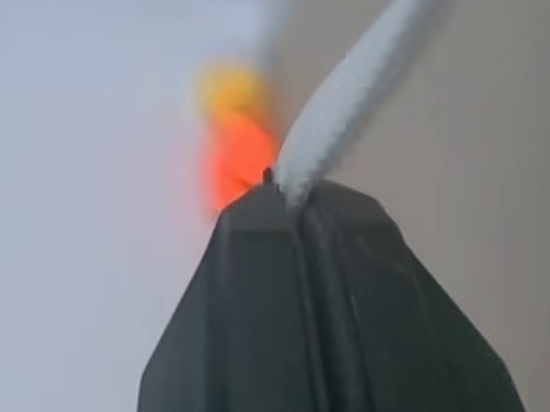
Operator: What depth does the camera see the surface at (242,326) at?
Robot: 6.6 cm
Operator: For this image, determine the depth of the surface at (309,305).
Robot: 7.2 cm
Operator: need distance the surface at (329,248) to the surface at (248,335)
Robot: 1.4 cm
